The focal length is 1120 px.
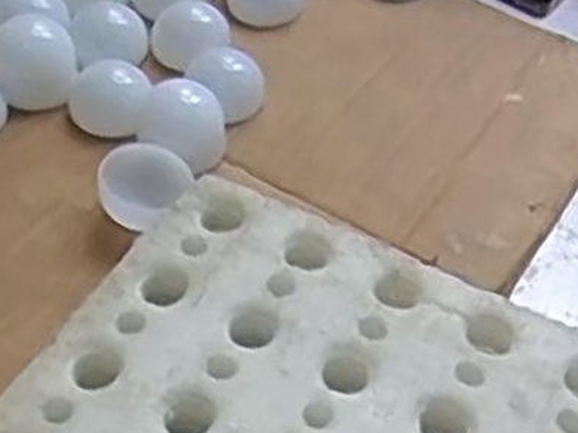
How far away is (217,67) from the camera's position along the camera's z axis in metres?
0.888

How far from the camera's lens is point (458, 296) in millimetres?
690

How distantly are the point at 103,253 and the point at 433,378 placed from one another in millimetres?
265

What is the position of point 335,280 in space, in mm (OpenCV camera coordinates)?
(28, 39, 685)

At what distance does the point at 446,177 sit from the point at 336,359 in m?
0.259

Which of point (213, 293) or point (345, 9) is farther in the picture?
point (345, 9)

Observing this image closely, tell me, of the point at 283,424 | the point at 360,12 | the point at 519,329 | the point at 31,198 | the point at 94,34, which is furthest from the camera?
the point at 360,12

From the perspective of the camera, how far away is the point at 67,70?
87.2 centimetres

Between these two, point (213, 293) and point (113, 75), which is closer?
point (213, 293)

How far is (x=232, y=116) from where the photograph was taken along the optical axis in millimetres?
876

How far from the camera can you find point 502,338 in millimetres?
682

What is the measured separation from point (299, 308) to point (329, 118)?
0.856ft

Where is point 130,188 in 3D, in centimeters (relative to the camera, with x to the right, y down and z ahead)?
(-11.3, -2.0, 79.6)

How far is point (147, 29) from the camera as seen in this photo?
0.925m

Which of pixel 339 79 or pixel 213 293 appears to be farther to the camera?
pixel 339 79

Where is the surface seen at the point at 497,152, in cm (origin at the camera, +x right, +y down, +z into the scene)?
(16.5, -5.1, 89.2)

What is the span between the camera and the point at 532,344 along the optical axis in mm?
669

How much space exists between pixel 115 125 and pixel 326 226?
0.724ft

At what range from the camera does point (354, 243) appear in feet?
2.316

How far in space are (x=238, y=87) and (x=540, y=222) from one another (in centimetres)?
25.5

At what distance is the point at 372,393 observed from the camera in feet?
2.068

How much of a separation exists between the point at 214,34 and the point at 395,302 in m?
0.323

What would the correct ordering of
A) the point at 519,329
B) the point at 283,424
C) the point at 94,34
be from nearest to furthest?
the point at 283,424, the point at 519,329, the point at 94,34
